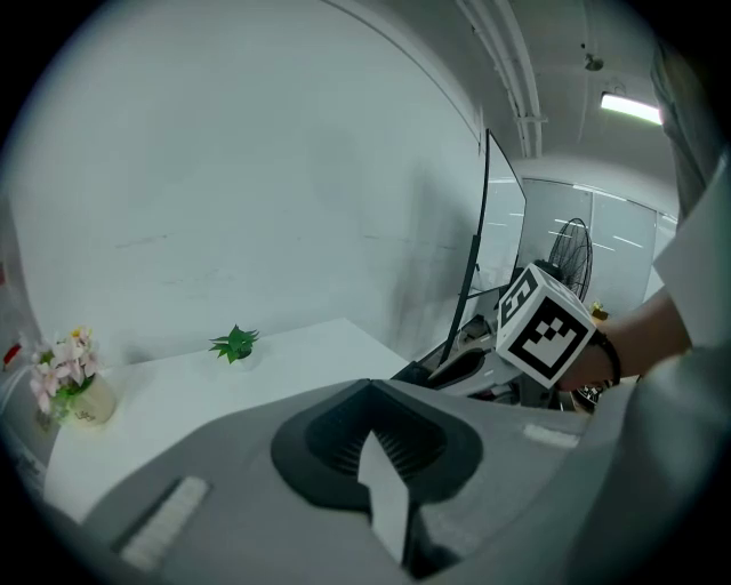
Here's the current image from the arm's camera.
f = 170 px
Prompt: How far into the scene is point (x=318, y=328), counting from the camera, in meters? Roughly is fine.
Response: 0.56 m

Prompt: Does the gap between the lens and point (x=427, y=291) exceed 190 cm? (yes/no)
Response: No

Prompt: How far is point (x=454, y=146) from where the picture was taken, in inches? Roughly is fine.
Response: 33 in

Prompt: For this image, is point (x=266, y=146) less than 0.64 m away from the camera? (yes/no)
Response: Yes

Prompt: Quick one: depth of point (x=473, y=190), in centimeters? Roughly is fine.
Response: 116 cm

